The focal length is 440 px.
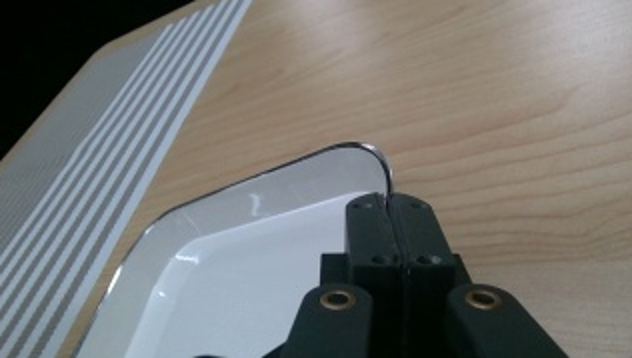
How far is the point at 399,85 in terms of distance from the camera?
9.55 inches

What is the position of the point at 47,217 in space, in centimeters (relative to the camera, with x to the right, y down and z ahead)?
(-21.9, 3.2, 37.1)

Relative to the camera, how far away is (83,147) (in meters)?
0.44

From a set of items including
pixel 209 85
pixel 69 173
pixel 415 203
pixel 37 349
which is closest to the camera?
pixel 415 203

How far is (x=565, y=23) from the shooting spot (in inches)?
8.15

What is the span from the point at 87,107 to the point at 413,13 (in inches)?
15.62

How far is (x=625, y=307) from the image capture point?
11.7 cm

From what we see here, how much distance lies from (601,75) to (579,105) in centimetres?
1.8

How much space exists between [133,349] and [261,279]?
0.221 ft

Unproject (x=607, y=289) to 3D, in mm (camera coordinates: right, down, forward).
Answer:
(88, 33, 122)

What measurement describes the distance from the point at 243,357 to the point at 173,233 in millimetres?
80

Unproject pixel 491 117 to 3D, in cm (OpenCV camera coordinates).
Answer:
(7.9, -2.8, 19.1)

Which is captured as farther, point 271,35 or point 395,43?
point 271,35

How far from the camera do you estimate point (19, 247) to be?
0.36m

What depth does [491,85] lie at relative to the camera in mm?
205

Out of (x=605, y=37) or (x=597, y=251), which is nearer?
(x=597, y=251)

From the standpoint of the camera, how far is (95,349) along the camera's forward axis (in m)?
0.19

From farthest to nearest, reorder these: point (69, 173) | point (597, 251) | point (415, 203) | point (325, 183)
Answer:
1. point (69, 173)
2. point (325, 183)
3. point (597, 251)
4. point (415, 203)

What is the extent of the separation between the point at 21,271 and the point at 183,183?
14.8 centimetres

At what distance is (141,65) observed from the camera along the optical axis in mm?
520

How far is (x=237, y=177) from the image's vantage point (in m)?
0.27

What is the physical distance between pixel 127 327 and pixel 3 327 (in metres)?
0.15

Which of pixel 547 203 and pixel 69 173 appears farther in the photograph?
pixel 69 173
